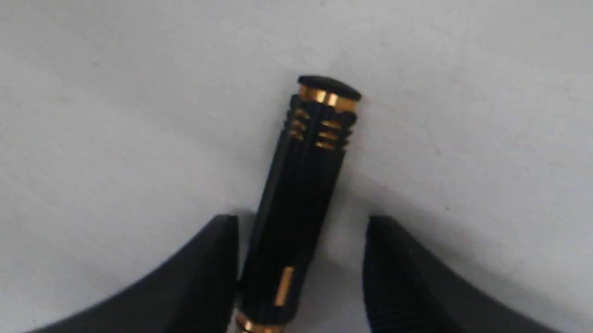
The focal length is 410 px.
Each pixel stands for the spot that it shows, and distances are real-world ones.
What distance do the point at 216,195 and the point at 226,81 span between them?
3.4cm

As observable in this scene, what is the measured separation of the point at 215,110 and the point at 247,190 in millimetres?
26

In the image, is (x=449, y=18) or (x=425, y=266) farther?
(x=449, y=18)

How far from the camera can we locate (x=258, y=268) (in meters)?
0.109

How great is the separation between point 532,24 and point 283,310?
0.098 meters

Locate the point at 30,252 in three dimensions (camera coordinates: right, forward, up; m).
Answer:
(-0.090, 0.140, -0.032)

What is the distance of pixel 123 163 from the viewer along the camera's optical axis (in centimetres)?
13.0

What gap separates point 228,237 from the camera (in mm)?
102

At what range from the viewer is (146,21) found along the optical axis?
0.124 meters

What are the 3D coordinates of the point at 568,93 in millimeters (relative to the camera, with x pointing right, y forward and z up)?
(69, 106, 16)

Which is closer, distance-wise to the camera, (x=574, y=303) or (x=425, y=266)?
(x=425, y=266)

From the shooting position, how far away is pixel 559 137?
0.353 ft

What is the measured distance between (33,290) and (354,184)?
11.5cm

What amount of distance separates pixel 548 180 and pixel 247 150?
0.082 m

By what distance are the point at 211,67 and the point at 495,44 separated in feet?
0.255

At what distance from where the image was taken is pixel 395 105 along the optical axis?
0.373 ft

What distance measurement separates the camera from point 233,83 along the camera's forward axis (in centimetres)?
12.1

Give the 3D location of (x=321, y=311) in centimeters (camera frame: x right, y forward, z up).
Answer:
(0.7, 12.4, -4.7)

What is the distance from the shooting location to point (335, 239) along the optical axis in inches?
4.75

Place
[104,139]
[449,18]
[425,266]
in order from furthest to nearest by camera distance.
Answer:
[104,139]
[449,18]
[425,266]

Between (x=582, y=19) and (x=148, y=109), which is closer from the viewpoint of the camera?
(x=582, y=19)

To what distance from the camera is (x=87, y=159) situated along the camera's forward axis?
132 mm

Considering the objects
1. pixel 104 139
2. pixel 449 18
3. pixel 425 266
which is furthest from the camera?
pixel 104 139
